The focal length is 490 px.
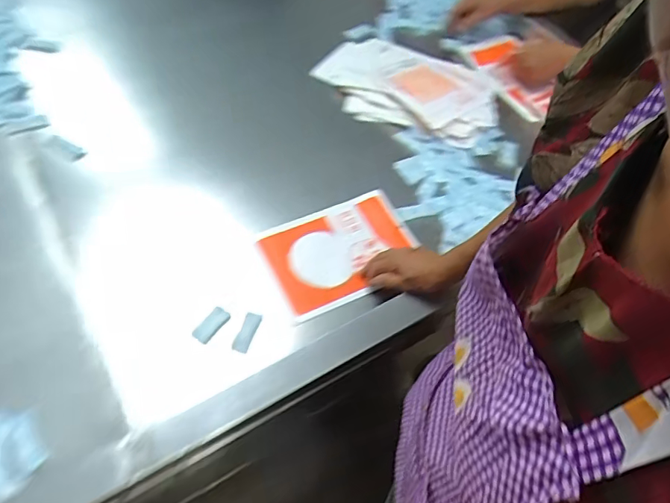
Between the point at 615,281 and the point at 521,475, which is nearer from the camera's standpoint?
the point at 615,281

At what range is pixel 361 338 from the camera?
2.068 ft

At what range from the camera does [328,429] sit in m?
1.112

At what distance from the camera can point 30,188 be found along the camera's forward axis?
77.2cm

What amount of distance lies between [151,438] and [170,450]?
26mm

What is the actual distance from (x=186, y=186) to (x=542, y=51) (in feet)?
3.611

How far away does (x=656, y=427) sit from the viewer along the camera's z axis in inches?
7.26

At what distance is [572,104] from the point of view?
31.5 cm

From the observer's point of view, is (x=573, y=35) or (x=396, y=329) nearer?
(x=396, y=329)

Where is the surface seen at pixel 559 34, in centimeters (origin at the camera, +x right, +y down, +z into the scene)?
(51.8, -50.1, 112.1)

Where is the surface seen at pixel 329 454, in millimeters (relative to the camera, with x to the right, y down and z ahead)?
(-13, 471, 1123)

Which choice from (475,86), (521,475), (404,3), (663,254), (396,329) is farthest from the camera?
(404,3)

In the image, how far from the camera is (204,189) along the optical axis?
165.1 cm

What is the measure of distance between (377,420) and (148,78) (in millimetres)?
967

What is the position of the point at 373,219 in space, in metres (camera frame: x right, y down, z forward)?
(0.066, -0.054, 0.831)

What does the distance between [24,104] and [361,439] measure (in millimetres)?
969

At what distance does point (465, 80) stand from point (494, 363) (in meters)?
0.878

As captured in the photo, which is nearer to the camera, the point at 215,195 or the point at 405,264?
the point at 405,264

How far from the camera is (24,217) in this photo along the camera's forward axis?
2.431ft

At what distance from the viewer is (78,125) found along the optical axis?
119.2 centimetres

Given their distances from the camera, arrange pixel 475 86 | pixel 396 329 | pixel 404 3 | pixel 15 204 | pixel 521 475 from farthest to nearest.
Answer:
pixel 404 3, pixel 475 86, pixel 15 204, pixel 396 329, pixel 521 475

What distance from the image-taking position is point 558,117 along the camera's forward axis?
329 millimetres

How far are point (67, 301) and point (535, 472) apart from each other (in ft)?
2.079
